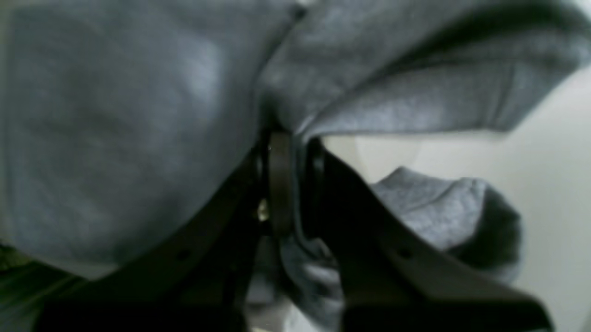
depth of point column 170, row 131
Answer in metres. 0.179 metres
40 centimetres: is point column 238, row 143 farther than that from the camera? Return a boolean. false
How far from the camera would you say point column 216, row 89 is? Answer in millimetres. 174 millimetres
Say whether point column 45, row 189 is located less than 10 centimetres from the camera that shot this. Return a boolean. false
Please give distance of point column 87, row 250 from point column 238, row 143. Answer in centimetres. 16.5 centimetres
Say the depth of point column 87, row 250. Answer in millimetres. 214 millimetres
